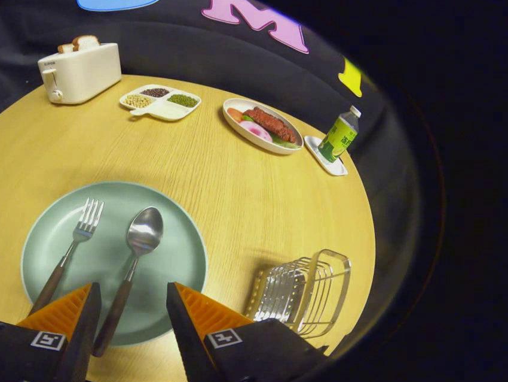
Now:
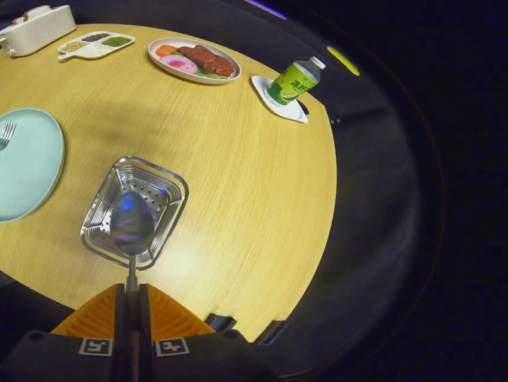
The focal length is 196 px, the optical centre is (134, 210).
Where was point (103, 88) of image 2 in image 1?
[202, 161]
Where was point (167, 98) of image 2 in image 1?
[264, 173]
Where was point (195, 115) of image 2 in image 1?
[291, 190]
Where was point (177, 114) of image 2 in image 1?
[279, 190]
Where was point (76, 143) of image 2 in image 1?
[202, 231]
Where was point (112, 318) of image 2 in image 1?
on the gripper
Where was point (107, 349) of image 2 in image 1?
on the gripper
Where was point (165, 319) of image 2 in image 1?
on the gripper
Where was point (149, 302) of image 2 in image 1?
on the gripper
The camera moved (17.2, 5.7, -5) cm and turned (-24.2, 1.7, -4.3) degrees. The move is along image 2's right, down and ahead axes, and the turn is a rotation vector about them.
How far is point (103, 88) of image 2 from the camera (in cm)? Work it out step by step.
Match in image 1: (202, 161)
Lens distortion: too large to triangulate
Estimated depth ≈ 28.9 cm
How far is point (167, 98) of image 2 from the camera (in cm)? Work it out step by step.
Match in image 1: (264, 173)
Lens distortion: too large to triangulate
Estimated depth ≈ 28.8 cm
